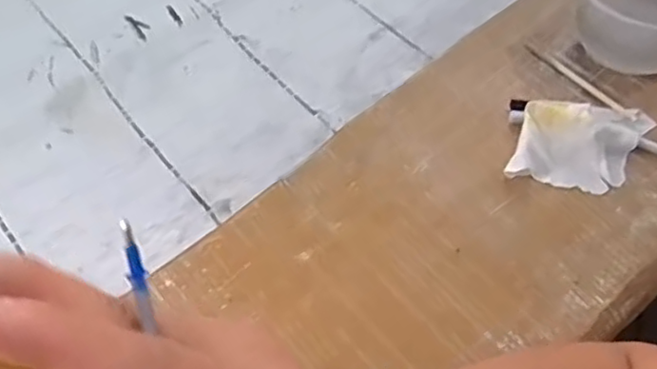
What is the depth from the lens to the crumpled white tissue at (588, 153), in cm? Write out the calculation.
Edges: (518, 115), (639, 141)
Real size across the view: about 10.1 cm
Size in pixels = sqrt((639 - 518)^2 + (141 - 115)^2) = 124 px
Focal length: about 640 px
Distance from the camera = focal length * real size / size in pixels = 640 * 10.1 / 124 = 52.1 cm
